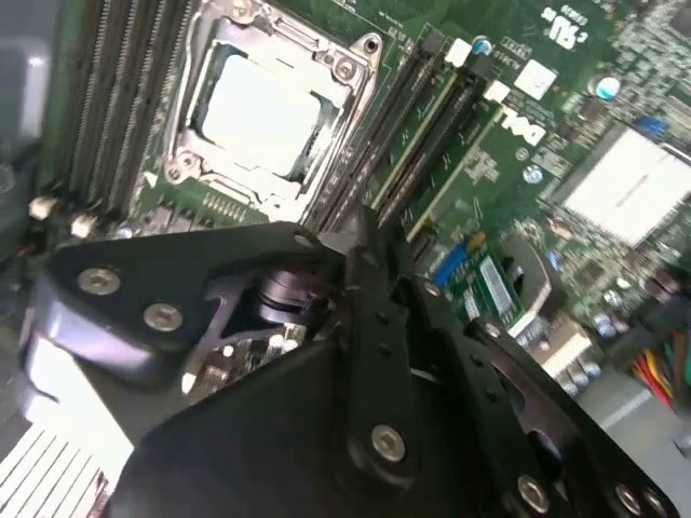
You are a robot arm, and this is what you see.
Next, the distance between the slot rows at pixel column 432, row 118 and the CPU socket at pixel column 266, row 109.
72 mm
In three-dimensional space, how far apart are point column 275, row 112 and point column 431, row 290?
105 mm
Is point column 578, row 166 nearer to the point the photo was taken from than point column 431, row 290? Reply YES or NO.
NO
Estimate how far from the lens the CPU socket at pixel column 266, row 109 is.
183 mm
